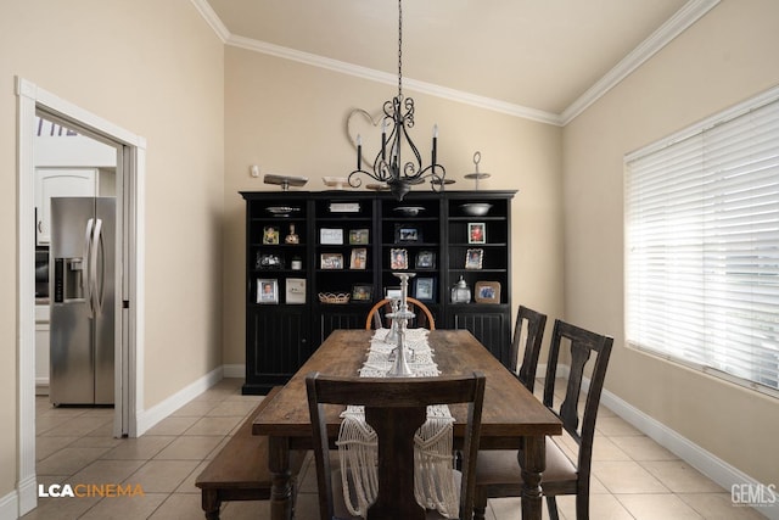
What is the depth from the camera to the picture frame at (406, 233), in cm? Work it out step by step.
Edges: (394, 233), (422, 233)
Real size across the line of sight ≈ 29.6 cm
Apparent size = 422 - 394 = 28 px
Focal length ≈ 420 px
Distance = focal length · real size / apparent size = 420 · 29.6 / 28 = 444.0 cm
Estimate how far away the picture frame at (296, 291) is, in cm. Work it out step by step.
Edges: (295, 277), (295, 304)
Real size across the line of sight ≈ 27.1 cm
Apparent size = 304 - 277 = 27 px
Distance = focal length · real size / apparent size = 420 · 27.1 / 27 = 421.6 cm
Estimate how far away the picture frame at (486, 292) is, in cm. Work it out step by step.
Edges: (474, 292), (501, 292)
Real size across the line of sight ≈ 27.5 cm
Apparent size = 501 - 474 = 27 px
Distance = focal length · real size / apparent size = 420 · 27.5 / 27 = 427.8 cm
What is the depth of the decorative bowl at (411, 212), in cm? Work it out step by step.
Edges: (395, 209), (424, 210)
Real size across the line of sight ≈ 29.7 cm
Apparent size = √((424 - 395)² + (210 - 209)²) = 29 px
Distance = focal length · real size / apparent size = 420 · 29.7 / 29 = 430.1 cm
